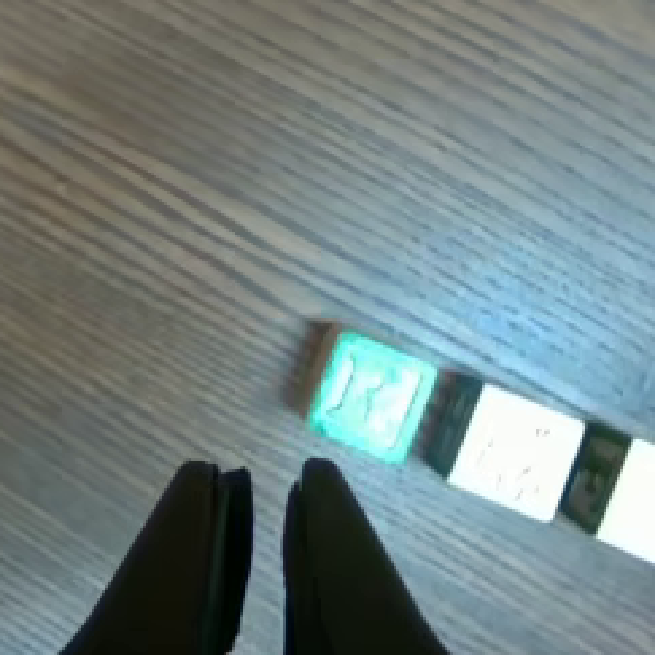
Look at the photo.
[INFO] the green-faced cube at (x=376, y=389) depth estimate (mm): 243
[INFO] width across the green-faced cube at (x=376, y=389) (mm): 28
